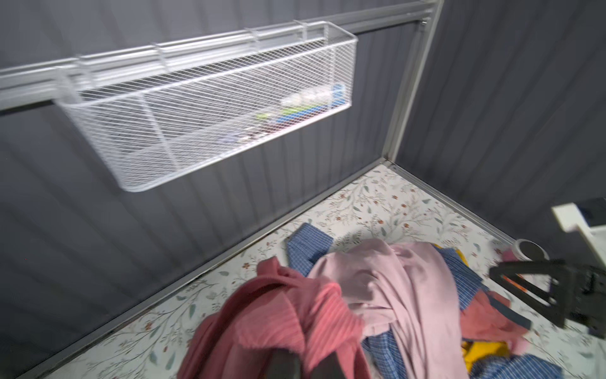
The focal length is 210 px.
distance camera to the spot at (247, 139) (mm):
335
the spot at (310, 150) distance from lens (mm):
618
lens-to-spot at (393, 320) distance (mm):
348
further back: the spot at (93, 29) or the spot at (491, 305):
spot at (491, 305)
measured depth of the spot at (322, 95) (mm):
382
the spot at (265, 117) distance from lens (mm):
338
